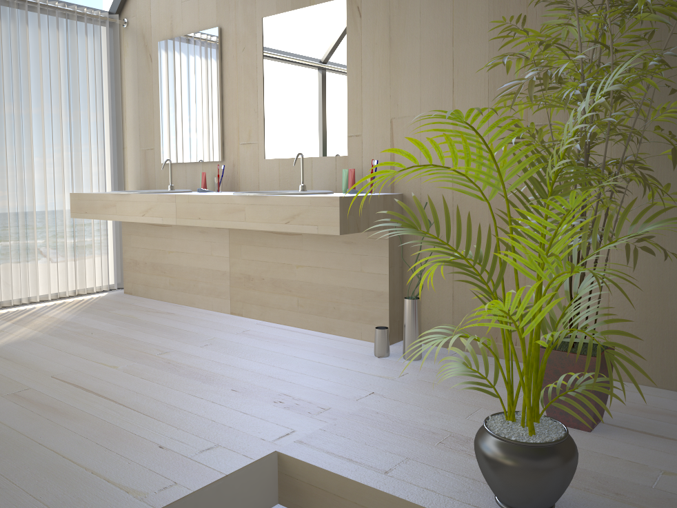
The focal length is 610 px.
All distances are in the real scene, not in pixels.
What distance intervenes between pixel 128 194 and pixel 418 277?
197 cm

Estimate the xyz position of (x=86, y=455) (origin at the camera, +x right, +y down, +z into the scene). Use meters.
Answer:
(-0.79, 0.63, 1.94)

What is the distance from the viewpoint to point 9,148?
13.1 ft

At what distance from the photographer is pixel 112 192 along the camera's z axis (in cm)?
388

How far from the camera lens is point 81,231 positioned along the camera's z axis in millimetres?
4415

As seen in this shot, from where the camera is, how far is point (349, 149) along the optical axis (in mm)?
3346

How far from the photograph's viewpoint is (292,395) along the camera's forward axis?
245 cm

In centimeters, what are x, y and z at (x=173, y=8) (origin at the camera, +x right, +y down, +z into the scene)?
(-116, -172, 418)

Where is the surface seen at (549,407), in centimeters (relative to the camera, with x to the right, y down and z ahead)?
(73, 53, 215)

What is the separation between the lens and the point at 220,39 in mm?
3900

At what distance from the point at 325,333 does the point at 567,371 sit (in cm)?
158

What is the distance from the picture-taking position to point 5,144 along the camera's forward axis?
3.93 meters

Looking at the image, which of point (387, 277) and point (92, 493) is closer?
point (92, 493)

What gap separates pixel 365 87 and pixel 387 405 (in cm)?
172

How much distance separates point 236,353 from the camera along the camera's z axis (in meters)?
3.03

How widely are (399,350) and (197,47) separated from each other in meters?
2.44

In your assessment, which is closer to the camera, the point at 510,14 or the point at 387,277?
the point at 510,14

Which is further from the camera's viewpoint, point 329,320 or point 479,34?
point 329,320

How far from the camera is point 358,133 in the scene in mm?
3300

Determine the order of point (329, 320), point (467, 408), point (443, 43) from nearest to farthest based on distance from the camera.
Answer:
point (467, 408) < point (443, 43) < point (329, 320)

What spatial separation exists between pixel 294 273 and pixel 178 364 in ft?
2.97

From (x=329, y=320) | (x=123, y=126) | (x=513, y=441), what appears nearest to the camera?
(x=513, y=441)

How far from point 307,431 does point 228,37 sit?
2.72 m
